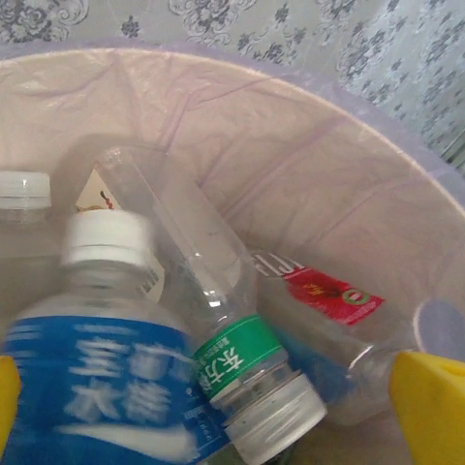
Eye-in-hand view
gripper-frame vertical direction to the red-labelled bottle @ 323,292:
Down.
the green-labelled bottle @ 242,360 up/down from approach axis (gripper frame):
Down: 0.041 m.
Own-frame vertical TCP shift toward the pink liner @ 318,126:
Up.
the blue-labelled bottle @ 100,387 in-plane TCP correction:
Left: 0.029 m; down: 0.017 m.
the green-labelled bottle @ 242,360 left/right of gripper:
Right.
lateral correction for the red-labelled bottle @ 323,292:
Right: 0.063 m.
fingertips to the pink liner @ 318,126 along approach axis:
0.119 m.
